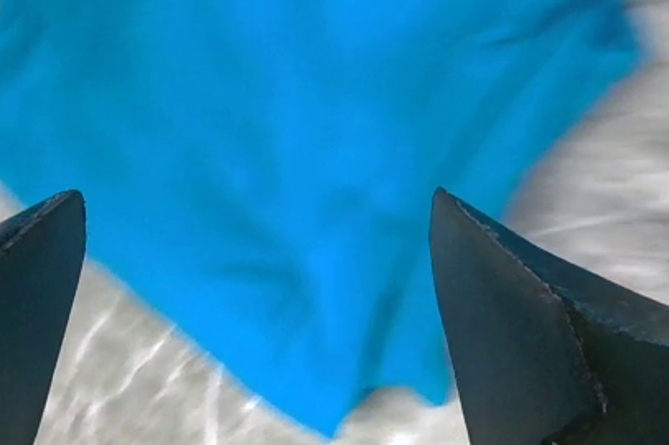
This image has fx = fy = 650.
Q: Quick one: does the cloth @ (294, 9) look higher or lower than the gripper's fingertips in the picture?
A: In the picture, the cloth @ (294, 9) appears higher than the gripper's fingertips.
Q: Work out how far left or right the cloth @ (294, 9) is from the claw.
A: That's 1.0 centimetres right.
